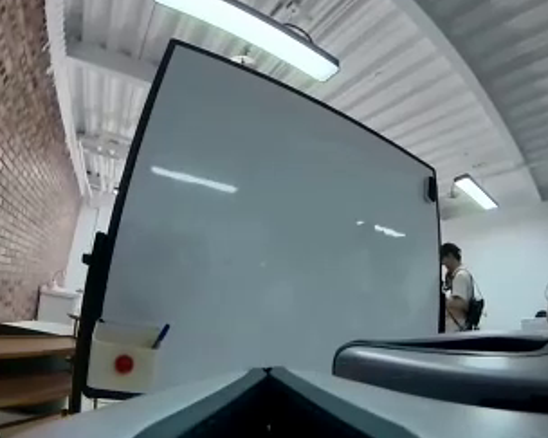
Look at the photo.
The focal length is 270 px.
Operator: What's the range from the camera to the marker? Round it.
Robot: approx. 41 centimetres
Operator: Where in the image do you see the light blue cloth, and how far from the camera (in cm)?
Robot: I'd need a view that shows the light blue cloth, and this one doesn't.
